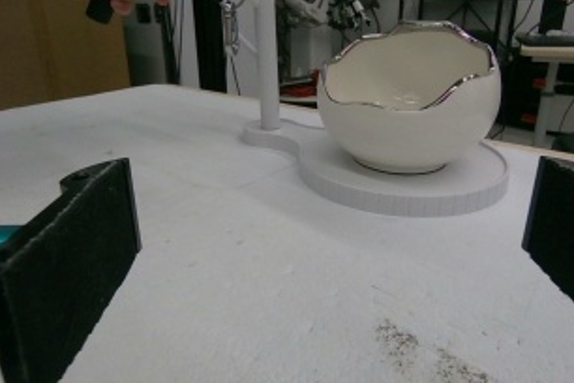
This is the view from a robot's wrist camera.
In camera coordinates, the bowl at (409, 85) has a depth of 345 mm.
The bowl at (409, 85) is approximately 122 mm in width.
